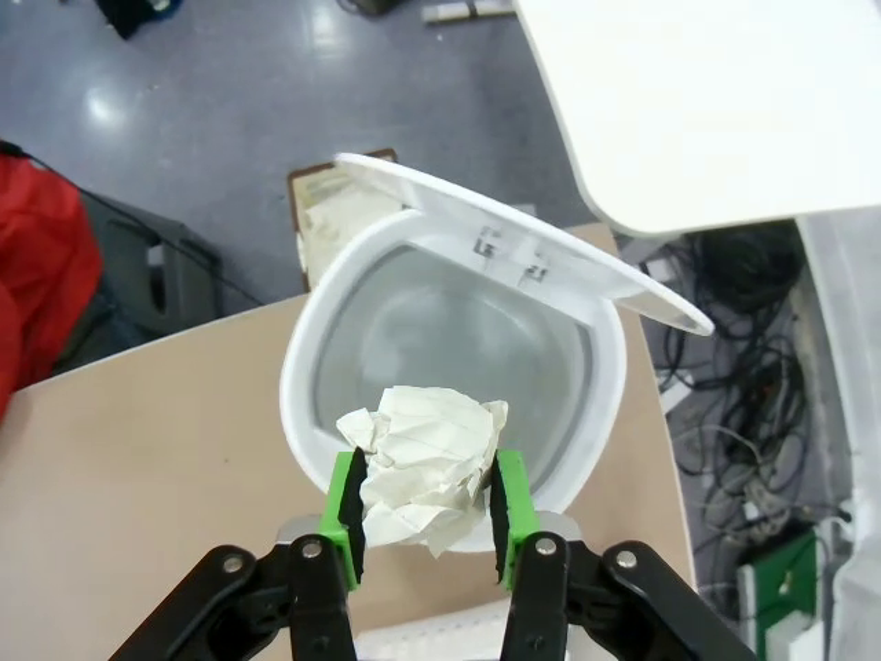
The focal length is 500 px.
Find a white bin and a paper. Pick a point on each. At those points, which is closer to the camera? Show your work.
White bin: at (402, 306), depth ≈ 22.9 cm
Paper: at (430, 441), depth ≈ 13.5 cm
Comparison: 13.5 < 22.9
Closer to the camera: paper
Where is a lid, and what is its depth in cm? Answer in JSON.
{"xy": [540, 276], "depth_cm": 19.7}
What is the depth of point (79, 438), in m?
0.318
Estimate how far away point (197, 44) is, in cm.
127.7
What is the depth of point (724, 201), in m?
0.343
